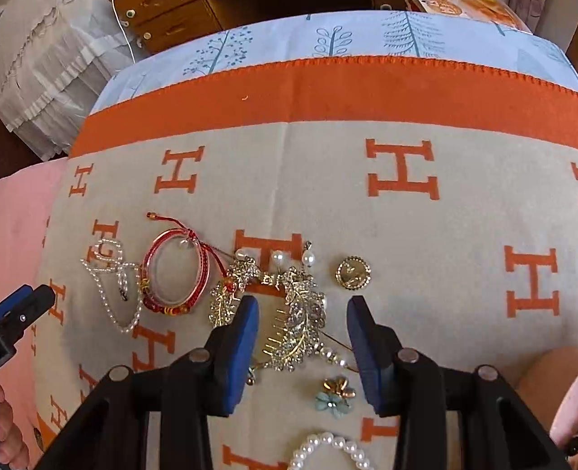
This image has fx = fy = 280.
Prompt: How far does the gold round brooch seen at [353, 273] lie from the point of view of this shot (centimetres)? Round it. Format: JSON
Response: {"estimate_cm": 15}

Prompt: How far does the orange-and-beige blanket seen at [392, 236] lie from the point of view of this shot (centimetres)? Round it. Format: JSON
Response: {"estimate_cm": 15}

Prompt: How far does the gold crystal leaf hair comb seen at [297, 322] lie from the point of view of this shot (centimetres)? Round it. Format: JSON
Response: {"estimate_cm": 15}

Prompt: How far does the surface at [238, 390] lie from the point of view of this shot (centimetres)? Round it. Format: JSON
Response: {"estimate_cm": 8}

